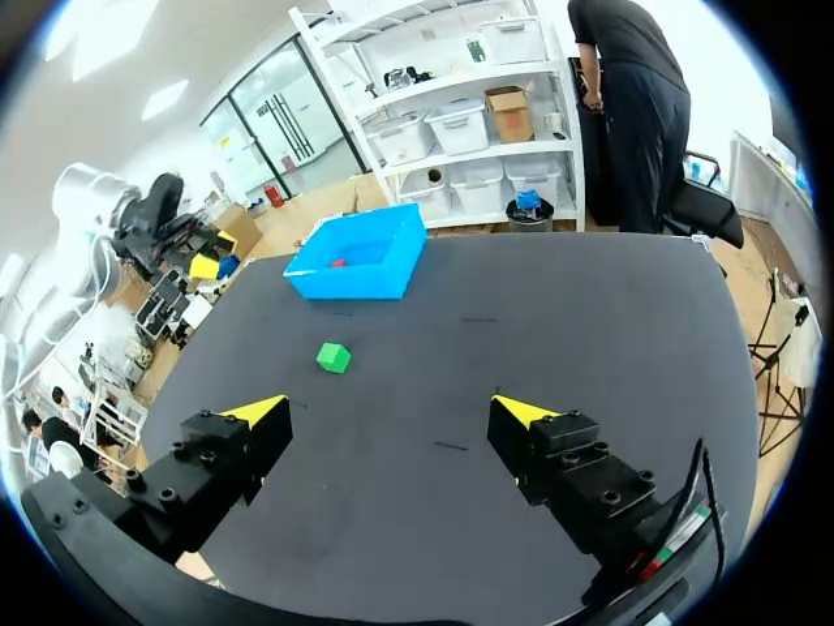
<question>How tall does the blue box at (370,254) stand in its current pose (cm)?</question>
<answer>In this pose, the height of the blue box at (370,254) is 7.5cm.</answer>
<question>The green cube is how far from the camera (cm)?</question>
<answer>Seen from the camera, the green cube lies at a depth of 35.0cm.</answer>
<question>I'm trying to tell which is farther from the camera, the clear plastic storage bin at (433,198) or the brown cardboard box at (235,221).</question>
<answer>In this photo, of the clear plastic storage bin at (433,198) and the brown cardboard box at (235,221), the more distant one is the brown cardboard box.</answer>
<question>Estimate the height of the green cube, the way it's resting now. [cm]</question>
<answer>In this pose, the height of the green cube is 2.8cm.</answer>
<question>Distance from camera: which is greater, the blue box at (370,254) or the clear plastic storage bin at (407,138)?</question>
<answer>Ranking the blue box at (370,254) and the clear plastic storage bin at (407,138) by depth, the farther comes out as the clear plastic storage bin.</answer>
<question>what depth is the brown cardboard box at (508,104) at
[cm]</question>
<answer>The estimated depth of the brown cardboard box at (508,104) from the camera is 94.0cm.</answer>
